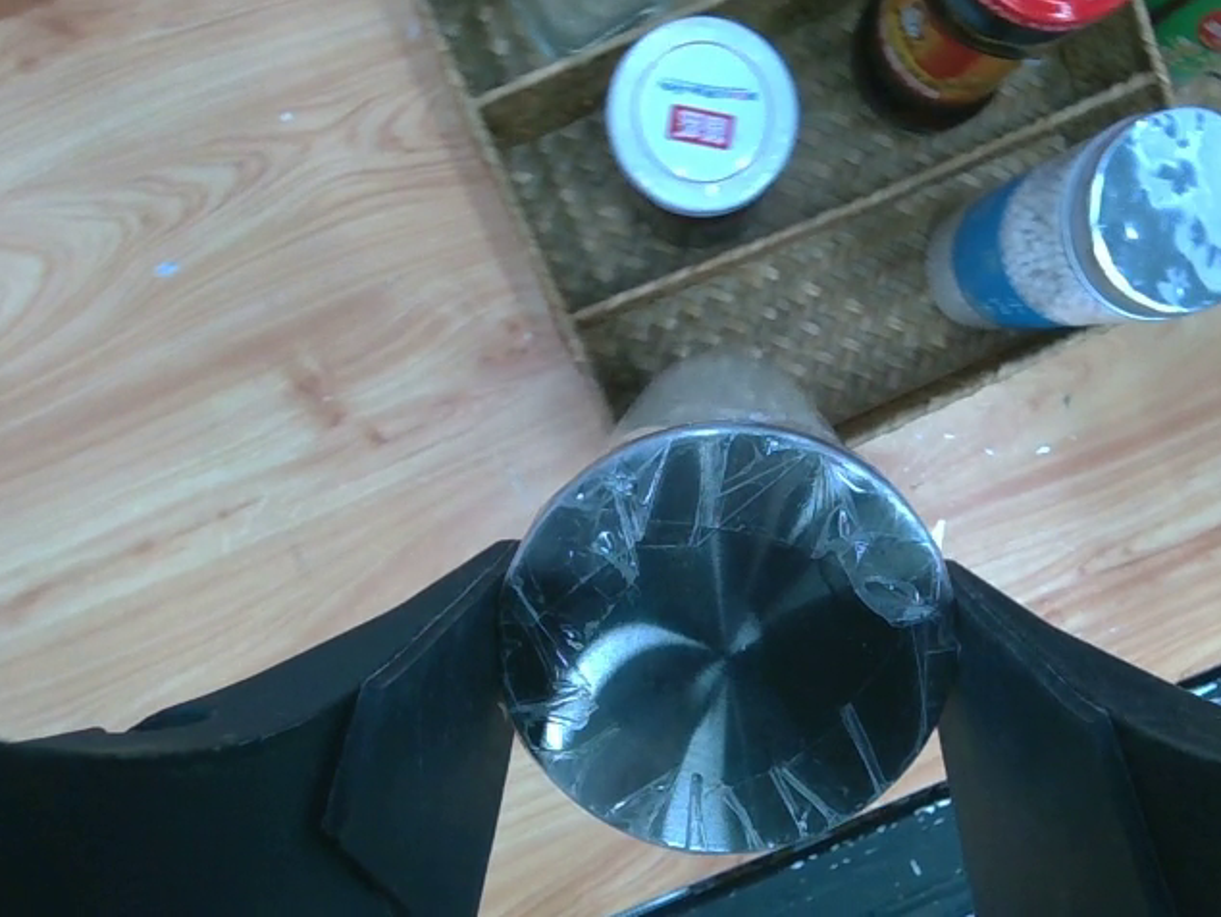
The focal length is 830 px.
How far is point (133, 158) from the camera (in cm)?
34.5
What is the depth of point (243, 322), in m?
0.357
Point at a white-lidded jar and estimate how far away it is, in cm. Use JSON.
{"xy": [701, 112], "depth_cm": 26.8}
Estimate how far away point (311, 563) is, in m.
0.372
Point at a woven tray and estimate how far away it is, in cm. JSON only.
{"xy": [798, 295], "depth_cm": 37.4}
